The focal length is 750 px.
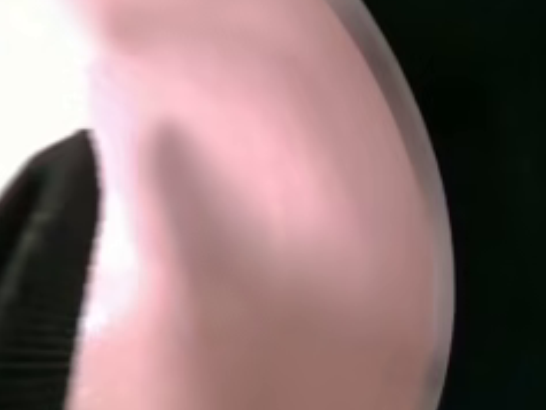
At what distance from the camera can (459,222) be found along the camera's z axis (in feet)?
0.552

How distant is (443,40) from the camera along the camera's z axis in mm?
150

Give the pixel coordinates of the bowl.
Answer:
(240, 383)

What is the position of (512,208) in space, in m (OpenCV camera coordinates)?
(0.054, 0.001, 0.167)

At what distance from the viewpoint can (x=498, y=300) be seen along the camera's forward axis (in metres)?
0.178

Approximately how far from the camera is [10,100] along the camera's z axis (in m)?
0.141

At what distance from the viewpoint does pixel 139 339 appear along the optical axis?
15.6 cm

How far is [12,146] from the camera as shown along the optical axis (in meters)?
0.144

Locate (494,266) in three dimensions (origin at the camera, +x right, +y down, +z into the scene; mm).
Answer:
(51, 14, 173)

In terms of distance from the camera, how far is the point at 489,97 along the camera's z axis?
0.511ft

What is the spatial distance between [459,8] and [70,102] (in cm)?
7.9

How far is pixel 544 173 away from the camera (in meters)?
0.164
